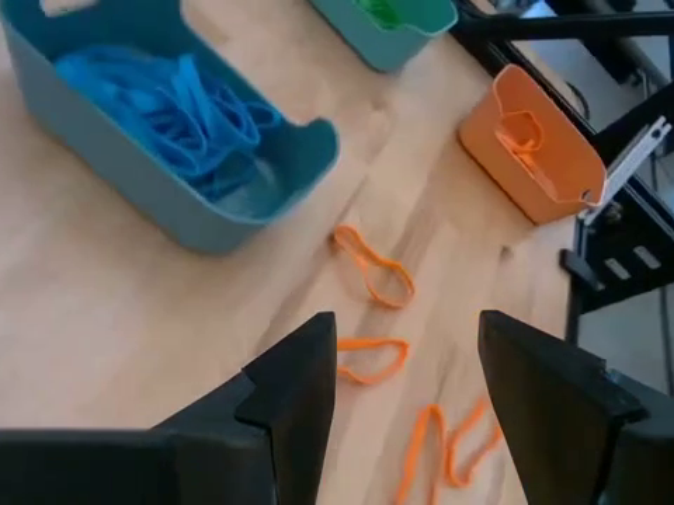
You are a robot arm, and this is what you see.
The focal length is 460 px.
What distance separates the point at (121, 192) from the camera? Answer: It's roughly 23.9 centimeters from the lens.
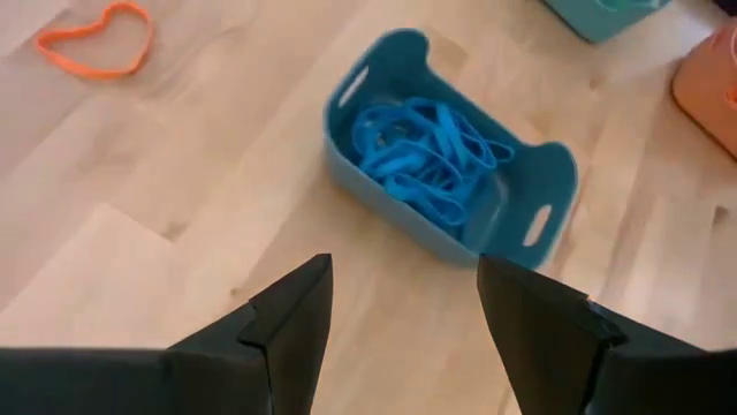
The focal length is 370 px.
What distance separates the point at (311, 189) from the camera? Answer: It's roughly 25.1 centimeters from the lens.
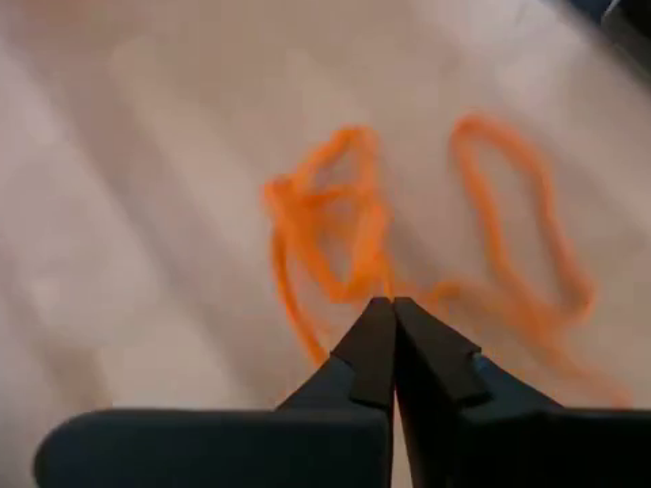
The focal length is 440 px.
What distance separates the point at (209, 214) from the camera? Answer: It's roughly 16.1 centimeters from the lens.
